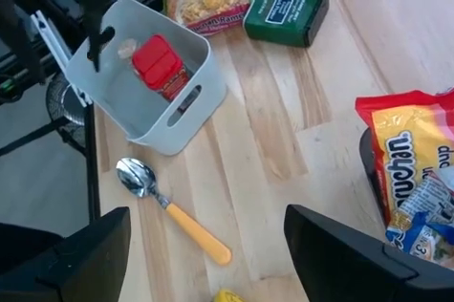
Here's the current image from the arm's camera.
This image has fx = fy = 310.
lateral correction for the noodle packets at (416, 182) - Right
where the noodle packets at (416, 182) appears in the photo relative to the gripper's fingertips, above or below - Above
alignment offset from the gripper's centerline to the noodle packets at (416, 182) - Right: 153 mm; down: 29 mm
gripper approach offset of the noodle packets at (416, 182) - 106 mm
